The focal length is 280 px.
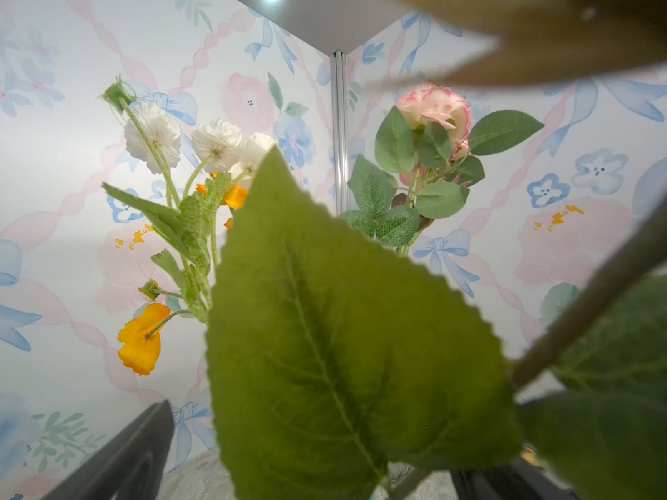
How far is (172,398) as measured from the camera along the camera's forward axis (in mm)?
507

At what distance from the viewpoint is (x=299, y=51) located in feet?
2.653

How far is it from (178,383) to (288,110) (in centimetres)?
68.2

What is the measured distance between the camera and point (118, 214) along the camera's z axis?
457mm

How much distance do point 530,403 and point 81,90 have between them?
0.648 m

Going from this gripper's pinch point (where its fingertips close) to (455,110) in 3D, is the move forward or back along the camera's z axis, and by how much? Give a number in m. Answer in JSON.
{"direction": "forward", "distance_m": 0.162}

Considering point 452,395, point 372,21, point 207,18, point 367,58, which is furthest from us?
point 367,58

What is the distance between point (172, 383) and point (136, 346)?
0.951ft

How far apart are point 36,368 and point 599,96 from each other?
1.007 meters

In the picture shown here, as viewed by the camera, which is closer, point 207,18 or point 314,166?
point 207,18

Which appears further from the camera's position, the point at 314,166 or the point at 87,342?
the point at 314,166

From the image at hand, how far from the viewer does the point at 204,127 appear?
0.871 ft

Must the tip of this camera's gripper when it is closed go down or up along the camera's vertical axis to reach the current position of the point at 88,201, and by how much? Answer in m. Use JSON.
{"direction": "up", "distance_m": 0.128}

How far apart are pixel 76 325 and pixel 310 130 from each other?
2.312ft

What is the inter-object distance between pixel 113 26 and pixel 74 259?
15.40 inches

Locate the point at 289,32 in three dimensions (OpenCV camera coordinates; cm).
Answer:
(-12.9, -56.7, 78.2)

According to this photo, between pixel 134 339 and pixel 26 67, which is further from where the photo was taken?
pixel 26 67

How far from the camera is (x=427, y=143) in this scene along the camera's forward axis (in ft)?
0.825

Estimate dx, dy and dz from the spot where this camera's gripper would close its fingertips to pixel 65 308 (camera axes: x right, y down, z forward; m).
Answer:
(-0.411, 0.033, 0.303)

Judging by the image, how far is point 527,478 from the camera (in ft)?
0.217

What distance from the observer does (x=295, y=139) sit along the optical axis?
78.7 centimetres

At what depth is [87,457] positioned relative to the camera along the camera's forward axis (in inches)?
15.89

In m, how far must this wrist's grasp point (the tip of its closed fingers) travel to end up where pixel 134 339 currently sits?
0.286

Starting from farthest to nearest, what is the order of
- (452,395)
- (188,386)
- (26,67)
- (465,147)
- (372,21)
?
1. (372,21)
2. (188,386)
3. (26,67)
4. (465,147)
5. (452,395)

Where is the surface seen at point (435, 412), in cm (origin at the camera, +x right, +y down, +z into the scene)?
(2.2, 3.4, 6.3)

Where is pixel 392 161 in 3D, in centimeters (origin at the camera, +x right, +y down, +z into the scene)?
(5.0, -7.2, 25.3)

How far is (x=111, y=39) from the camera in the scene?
1.514 feet
